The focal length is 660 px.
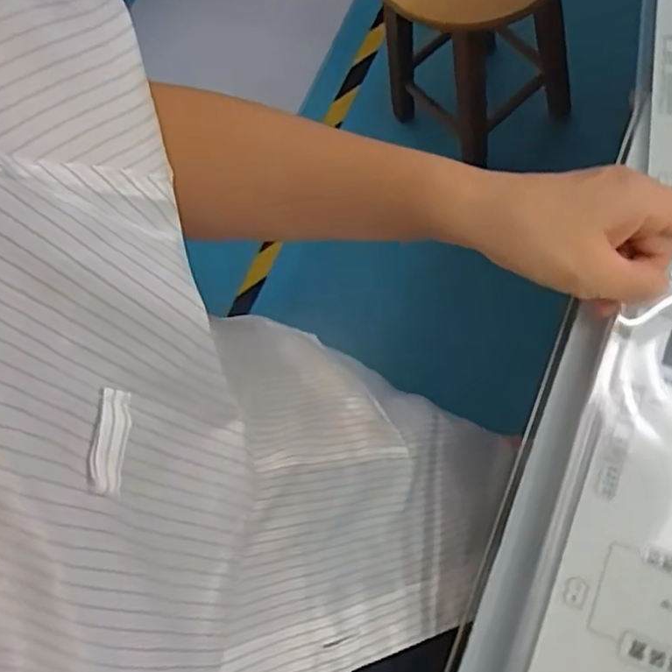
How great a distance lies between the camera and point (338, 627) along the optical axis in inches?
14.61

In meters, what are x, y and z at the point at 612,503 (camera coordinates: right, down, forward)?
(0.140, 0.082, 0.320)

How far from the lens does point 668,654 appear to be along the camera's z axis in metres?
0.302

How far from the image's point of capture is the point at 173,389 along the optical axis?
25.9 cm

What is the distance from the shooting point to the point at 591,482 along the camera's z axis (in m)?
0.326

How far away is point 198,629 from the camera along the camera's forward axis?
275 millimetres

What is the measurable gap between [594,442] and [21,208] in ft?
0.888

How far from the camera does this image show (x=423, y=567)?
1.346 feet

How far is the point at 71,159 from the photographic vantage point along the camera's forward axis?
221 millimetres

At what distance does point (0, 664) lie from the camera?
0.738 feet

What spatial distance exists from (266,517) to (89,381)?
15.6 cm

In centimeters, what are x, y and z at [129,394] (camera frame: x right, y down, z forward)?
(-6.6, 1.8, 24.2)

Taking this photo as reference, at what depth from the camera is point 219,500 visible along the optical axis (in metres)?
0.283

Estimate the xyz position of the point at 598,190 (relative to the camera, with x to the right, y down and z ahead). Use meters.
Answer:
(0.126, -0.069, 0.292)

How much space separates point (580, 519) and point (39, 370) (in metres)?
0.248

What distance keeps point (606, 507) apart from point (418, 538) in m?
0.133
